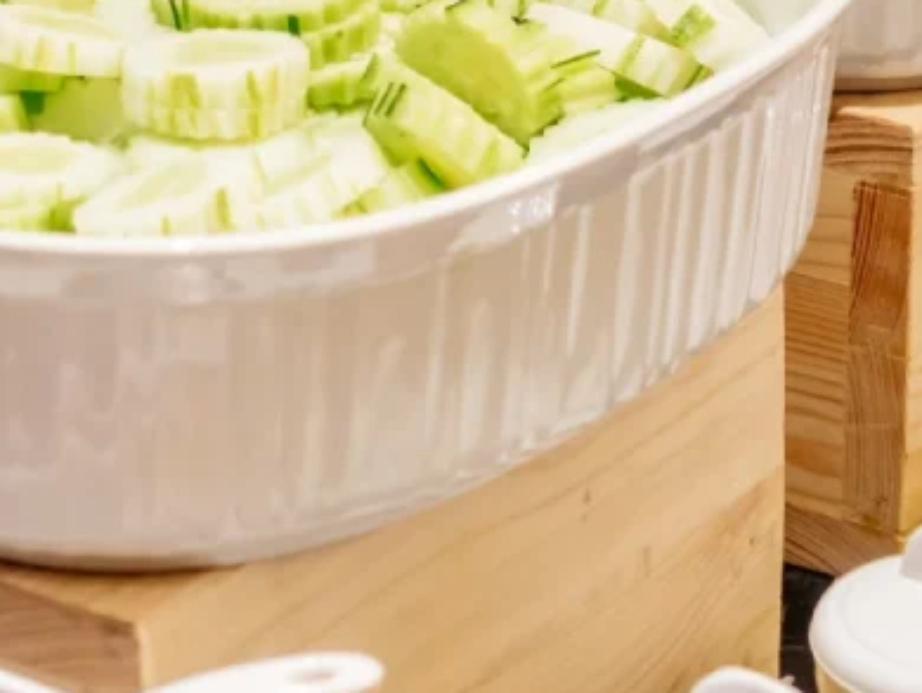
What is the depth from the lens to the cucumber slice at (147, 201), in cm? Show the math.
Opposite edges: (72, 211), (223, 202)
True size across the line of sight ≈ 3.6 cm
Apparent size = sqrt((223 - 72)^2 + (211 - 202)^2) = 151 px
Focal length ≈ 5560 px
Distance from the camera = focal length * true size / apparent size = 5560 * 3.6 / 151 = 132.6 cm
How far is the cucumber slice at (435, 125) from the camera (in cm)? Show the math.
Opposite edges: (379, 73), (523, 162)
True size across the line of sight ≈ 4.1 cm
Apparent size = sqrt((523 - 379)^2 + (162 - 73)^2) = 169 px
Distance from the camera = focal length * true size / apparent size = 5560 * 4.1 / 169 = 134.9 cm
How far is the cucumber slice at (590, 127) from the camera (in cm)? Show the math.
Opposite edges: (527, 154), (653, 100)
True size across the line of sight ≈ 3.4 cm
Apparent size = sqrt((653 - 527)^2 + (154 - 100)^2) = 137 px
Distance from the camera = focal length * true size / apparent size = 5560 * 3.4 / 137 = 138.0 cm
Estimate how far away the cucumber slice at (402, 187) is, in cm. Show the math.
Opposite edges: (356, 209), (438, 189)
True size across the line of sight ≈ 2.1 cm
Apparent size = sqrt((438 - 356)^2 + (209 - 189)^2) = 84 px
Distance from the camera = focal length * true size / apparent size = 5560 * 2.1 / 84 = 139.0 cm
